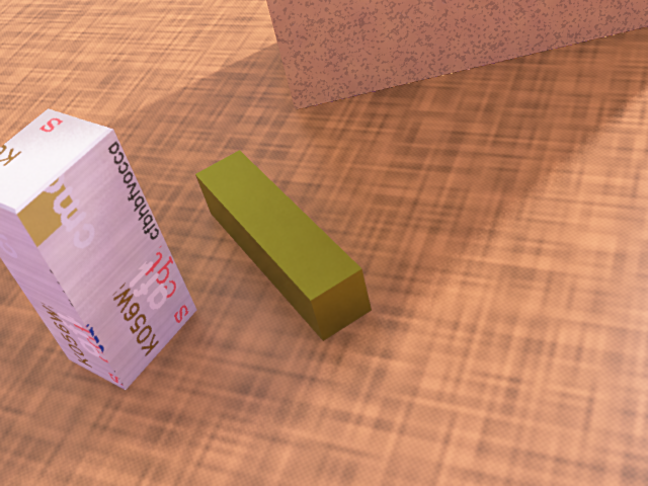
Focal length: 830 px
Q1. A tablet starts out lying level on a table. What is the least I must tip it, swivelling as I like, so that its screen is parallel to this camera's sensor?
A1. 46°.

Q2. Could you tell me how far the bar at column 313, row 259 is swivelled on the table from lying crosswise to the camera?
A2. 57°.

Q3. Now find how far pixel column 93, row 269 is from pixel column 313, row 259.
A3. 6.3 cm.

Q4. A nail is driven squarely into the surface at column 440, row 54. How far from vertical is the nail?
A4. 90°.

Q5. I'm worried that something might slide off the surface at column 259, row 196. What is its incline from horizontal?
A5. 0°.

